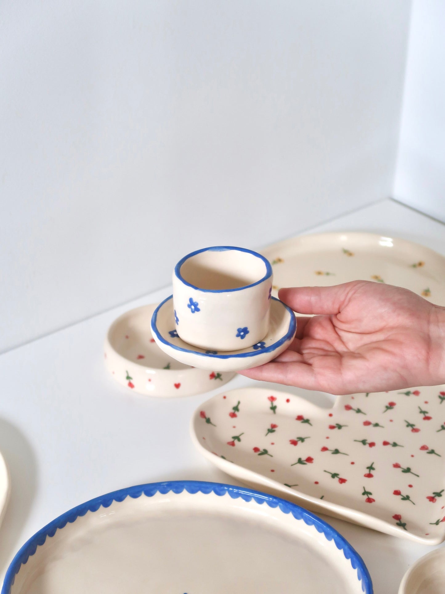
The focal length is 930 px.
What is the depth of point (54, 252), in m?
0.816
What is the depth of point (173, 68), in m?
0.803
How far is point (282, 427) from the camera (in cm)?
72.5
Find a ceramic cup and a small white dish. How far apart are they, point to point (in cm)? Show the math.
Ceramic cup: at (222, 298), depth ≈ 61.0 cm
Small white dish: at (226, 358), depth ≈ 61.7 cm
Gap across the image ≈ 4.0 cm
Depth gap = 61.7 − 61.0 = 0.7 cm
Distance = √(gap across the image² + depth gap²) = √(4.0² + 0.7²) = 4.1 cm
